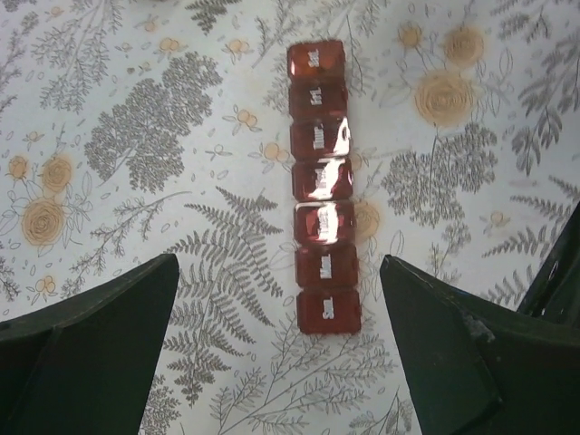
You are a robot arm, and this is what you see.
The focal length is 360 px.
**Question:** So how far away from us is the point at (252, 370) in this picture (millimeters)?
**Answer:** 247

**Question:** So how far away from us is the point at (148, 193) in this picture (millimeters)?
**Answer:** 278

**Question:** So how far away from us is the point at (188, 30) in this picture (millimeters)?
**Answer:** 291

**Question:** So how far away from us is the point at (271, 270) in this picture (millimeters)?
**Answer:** 254

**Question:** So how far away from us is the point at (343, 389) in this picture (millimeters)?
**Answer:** 236

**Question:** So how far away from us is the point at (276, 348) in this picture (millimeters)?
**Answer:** 247

